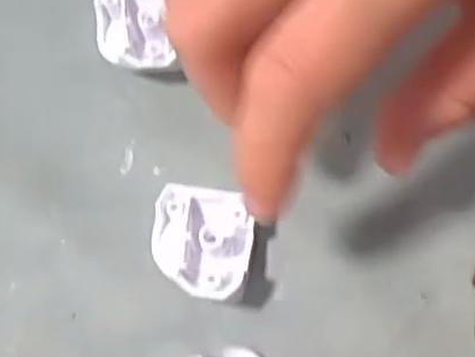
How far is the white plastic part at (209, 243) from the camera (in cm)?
22.8
